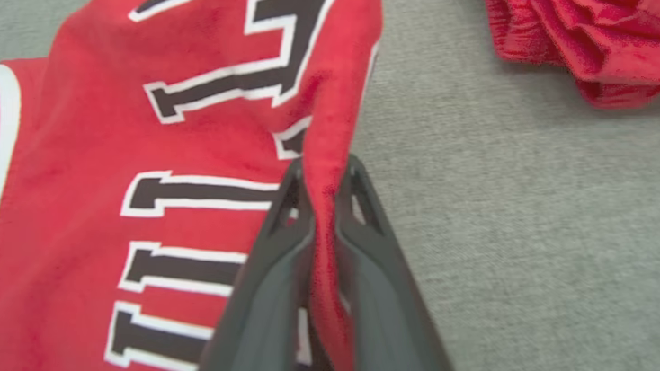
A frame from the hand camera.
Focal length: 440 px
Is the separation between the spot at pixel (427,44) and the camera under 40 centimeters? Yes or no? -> Yes
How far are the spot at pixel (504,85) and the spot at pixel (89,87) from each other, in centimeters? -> 16.2 centimeters
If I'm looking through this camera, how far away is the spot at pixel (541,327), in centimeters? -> 15.5 centimeters
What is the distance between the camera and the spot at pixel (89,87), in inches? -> 5.4 inches
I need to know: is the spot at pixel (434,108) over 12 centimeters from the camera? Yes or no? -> Yes
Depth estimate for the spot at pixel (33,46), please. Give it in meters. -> 0.221 meters
